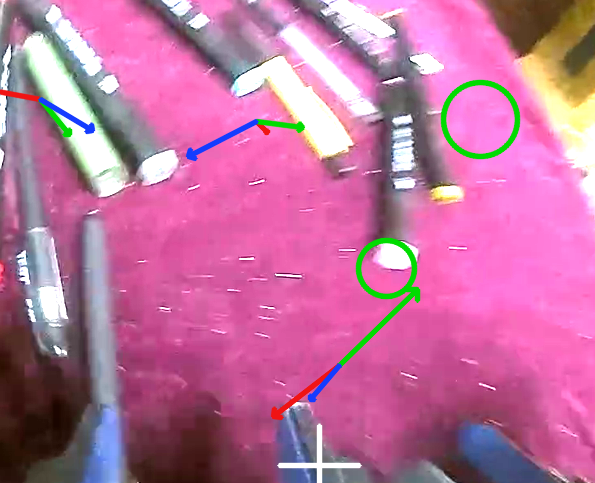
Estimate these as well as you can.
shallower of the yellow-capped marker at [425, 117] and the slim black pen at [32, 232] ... the slim black pen
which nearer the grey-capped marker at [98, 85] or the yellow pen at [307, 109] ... the grey-capped marker
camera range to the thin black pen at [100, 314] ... 14.8 cm
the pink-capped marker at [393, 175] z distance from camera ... 25.7 cm
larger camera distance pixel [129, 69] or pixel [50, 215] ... pixel [129, 69]
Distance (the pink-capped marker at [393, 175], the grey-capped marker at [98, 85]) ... 14.9 cm
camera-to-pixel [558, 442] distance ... 24.5 cm
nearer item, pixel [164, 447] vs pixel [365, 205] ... pixel [164, 447]
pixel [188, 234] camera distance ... 19.0 cm
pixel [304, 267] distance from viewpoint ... 21.1 cm
